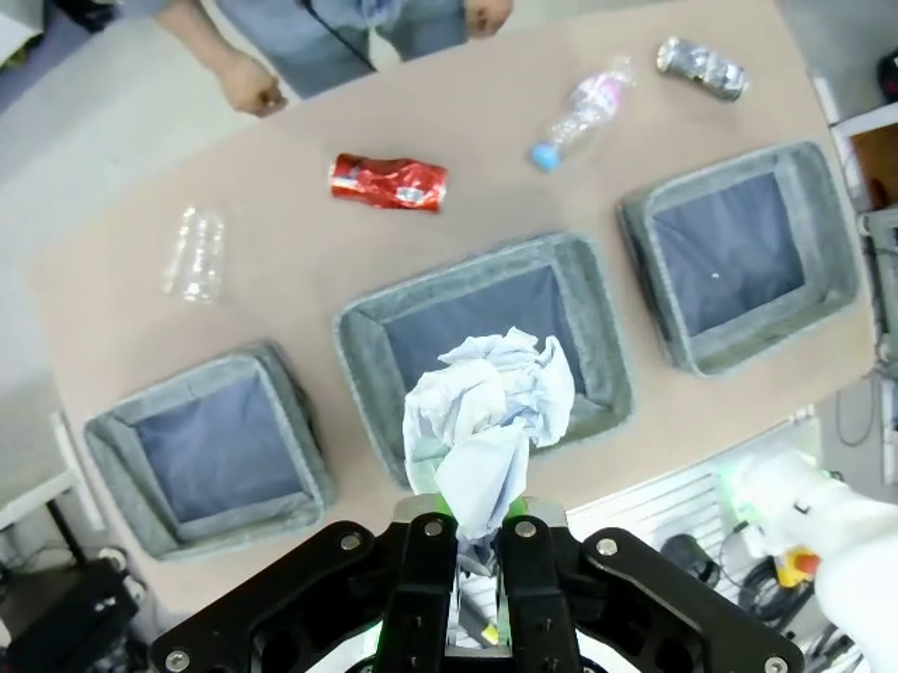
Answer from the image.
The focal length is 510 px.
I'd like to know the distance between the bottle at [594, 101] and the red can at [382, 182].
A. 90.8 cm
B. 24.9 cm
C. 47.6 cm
B.
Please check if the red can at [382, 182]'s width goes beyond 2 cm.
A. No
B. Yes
B.
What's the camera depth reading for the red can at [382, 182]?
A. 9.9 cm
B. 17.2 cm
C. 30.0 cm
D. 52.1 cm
D.
